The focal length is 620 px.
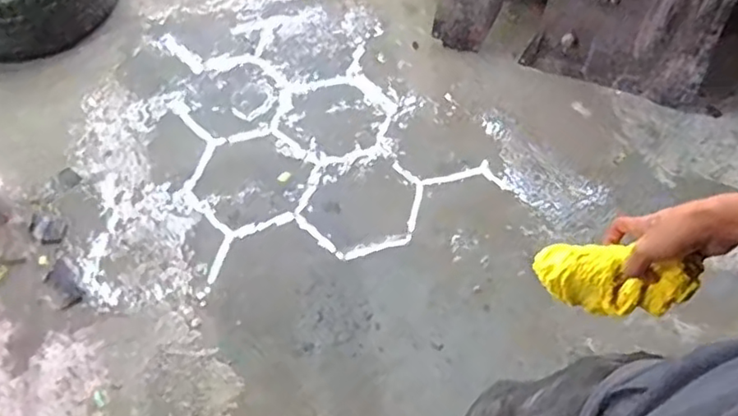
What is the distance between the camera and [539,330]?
150.1 cm

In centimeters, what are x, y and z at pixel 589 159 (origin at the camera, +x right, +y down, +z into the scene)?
(62.9, -13.7, 176.8)

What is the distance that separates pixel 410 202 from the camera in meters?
1.694

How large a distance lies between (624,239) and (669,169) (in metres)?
1.220

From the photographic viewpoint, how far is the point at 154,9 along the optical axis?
2.100 metres

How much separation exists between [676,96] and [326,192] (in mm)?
1088

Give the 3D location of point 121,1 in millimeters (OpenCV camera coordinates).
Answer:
(-849, -709, 2126)

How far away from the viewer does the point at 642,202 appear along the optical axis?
1.729 metres

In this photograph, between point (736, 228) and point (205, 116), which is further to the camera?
point (205, 116)

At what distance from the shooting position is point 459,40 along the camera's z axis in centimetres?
200.5

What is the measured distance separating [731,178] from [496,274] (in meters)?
0.740

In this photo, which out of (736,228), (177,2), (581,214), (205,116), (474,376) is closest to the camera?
(736,228)

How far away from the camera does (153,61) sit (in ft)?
6.449

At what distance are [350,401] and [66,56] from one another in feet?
4.760

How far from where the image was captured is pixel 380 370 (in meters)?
1.465

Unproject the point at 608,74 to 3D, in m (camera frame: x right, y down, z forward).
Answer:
(0.721, -0.402, 1.866)

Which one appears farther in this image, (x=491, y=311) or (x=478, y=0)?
(x=478, y=0)

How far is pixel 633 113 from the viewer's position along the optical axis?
186.3 cm

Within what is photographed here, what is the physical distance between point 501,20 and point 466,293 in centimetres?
90.4

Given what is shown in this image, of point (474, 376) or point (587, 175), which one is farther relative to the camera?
point (587, 175)

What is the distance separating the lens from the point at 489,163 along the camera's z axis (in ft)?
5.743

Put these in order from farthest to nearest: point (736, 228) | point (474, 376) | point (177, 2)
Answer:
point (177, 2) → point (474, 376) → point (736, 228)

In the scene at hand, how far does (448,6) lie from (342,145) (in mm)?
569
